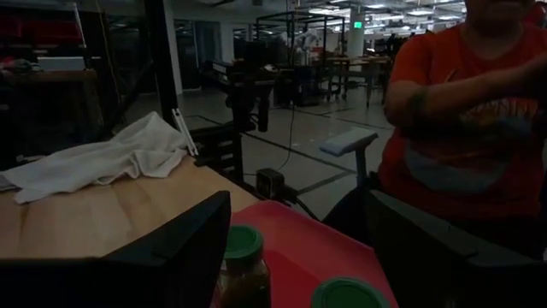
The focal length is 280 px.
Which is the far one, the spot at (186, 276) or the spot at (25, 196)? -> the spot at (25, 196)
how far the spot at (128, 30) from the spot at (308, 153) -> 3599mm
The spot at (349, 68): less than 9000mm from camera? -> yes
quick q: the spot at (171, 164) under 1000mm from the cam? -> yes
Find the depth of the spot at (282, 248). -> 371mm
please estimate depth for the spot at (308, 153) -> 2999mm
